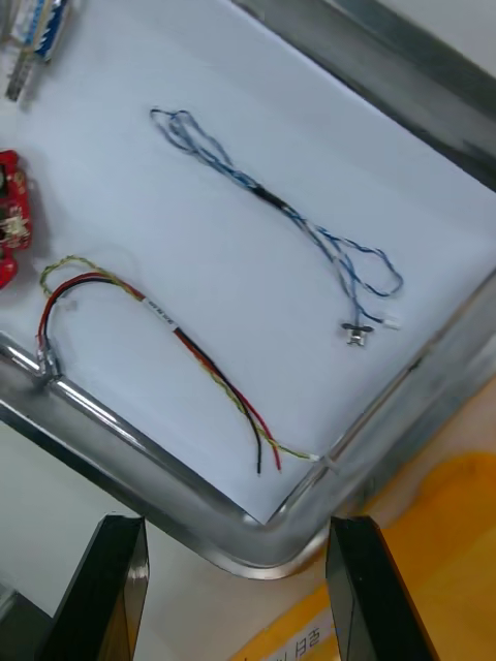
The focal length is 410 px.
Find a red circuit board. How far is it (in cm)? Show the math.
Position in the image: (16, 228)
Edge pixels: (16, 153), (16, 273)
Size in the image = 273 - 153 = 120 px
Real size ~ 6.2 cm
Distance = focal length * real size / size in the image = 410 * 6.2 / 120 = 21.2 cm
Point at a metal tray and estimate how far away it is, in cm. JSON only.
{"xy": [454, 366], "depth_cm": 18.7}
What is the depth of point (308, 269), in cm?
20.6
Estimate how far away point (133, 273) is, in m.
0.22
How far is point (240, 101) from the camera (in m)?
0.19
